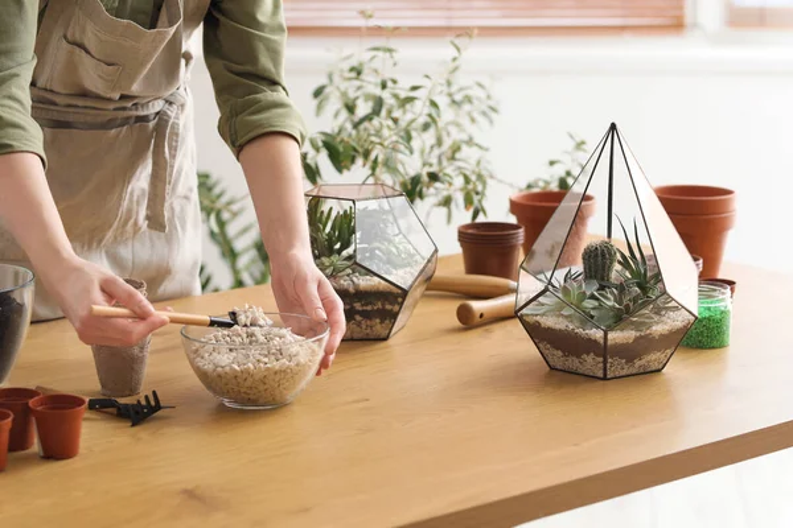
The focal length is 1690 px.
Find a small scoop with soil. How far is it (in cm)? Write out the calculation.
Pixel: (192, 318)
Edge pixels: (91, 312), (266, 320)
Size in the image = √((266 - 91)² + (320 - 312)²) = 175 px
True size ≈ 16.9 cm
Distance from the camera = focal length · true size / size in the image = 1690 · 16.9 / 175 = 163.2 cm
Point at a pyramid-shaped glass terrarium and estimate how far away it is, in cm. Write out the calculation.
Pixel: (608, 275)
Edge pixels: (600, 378), (616, 127)
Size in the image = √((616 - 600)² + (378 - 127)²) = 252 px
True size ≈ 25.3 cm
Distance from the camera = focal length · true size / size in the image = 1690 · 25.3 / 252 = 169.7 cm
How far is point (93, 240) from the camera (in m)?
2.080
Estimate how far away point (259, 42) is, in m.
1.856
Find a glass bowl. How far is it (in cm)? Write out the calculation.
Pixel: (257, 361)
Edge pixels: (190, 366), (324, 354)
Size in the image = √((324 - 190)² + (366 - 354)²) = 135 px
True size ≈ 12.6 cm
Distance from the camera = focal length · true size / size in the image = 1690 · 12.6 / 135 = 157.7 cm
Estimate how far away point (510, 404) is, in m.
1.620
